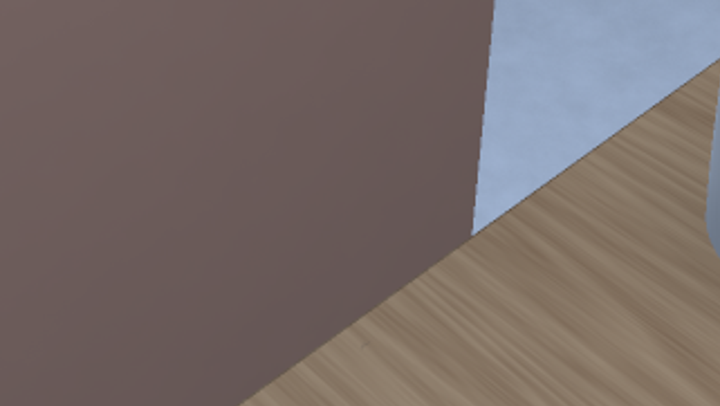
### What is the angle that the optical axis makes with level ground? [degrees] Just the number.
45

